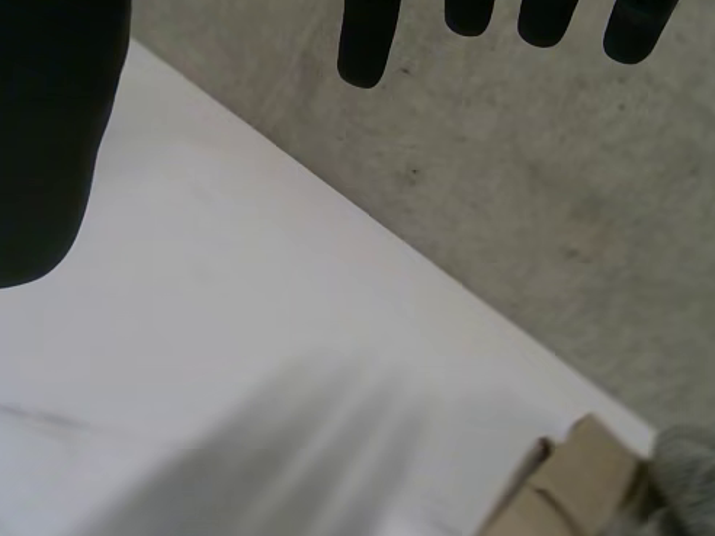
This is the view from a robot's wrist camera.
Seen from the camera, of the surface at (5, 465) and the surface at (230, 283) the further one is the surface at (230, 283).
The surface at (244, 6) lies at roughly 713 mm from the camera.
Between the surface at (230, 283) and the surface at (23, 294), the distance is 137 mm.
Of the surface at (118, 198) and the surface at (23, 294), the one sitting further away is the surface at (118, 198).
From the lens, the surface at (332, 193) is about 701 mm away.
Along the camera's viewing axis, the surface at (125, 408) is 267 mm out.
